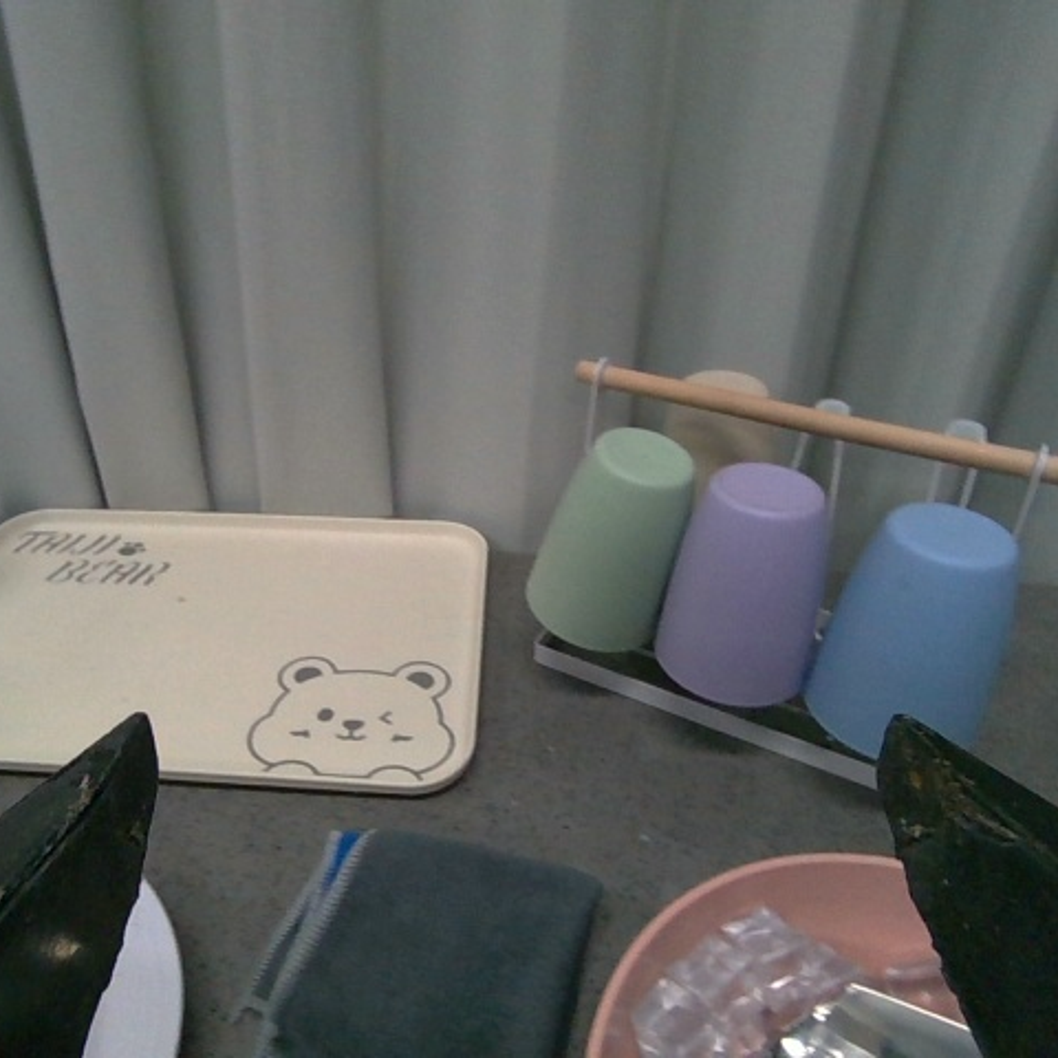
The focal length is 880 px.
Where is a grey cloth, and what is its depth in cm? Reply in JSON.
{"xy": [424, 946], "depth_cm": 36.8}
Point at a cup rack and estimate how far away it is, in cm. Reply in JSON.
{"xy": [783, 728], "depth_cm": 48.1}
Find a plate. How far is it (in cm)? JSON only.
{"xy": [142, 1008], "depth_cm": 34.6}
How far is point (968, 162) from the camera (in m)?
0.523
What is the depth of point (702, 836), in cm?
43.8
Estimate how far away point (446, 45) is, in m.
0.509
